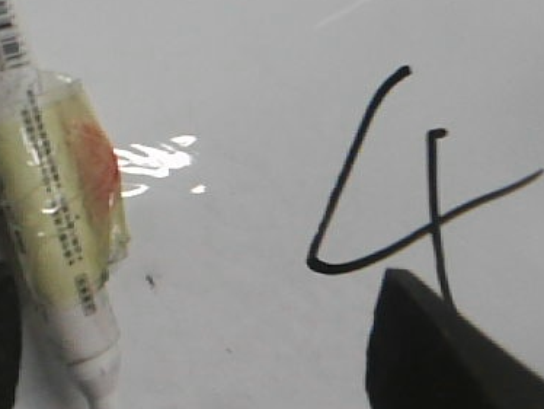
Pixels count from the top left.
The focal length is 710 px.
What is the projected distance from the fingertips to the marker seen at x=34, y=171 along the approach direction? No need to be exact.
Around 0.04 m forward.

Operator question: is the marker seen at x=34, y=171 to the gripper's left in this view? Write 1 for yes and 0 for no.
1

